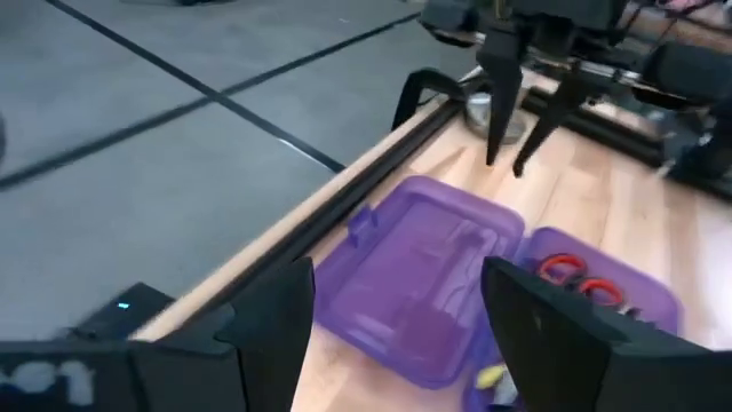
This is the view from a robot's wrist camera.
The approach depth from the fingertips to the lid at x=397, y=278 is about 20.1 centimeters.
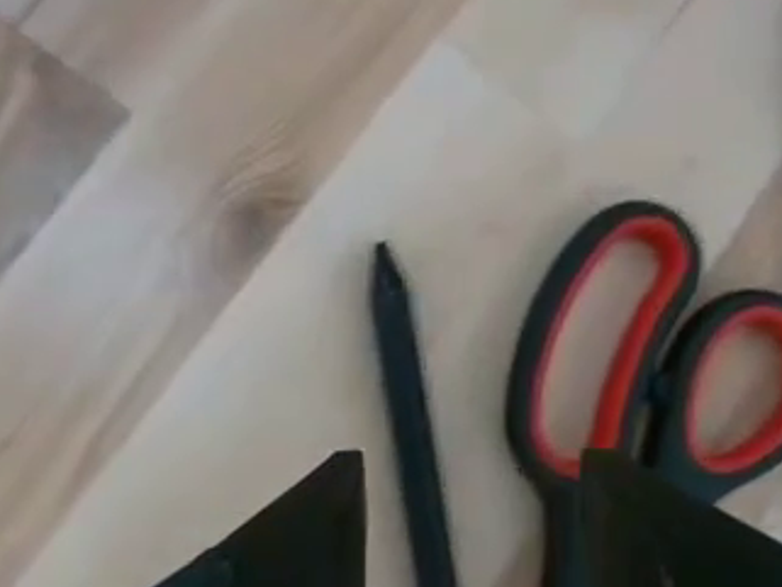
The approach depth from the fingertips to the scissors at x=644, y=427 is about 7.1 centimeters.
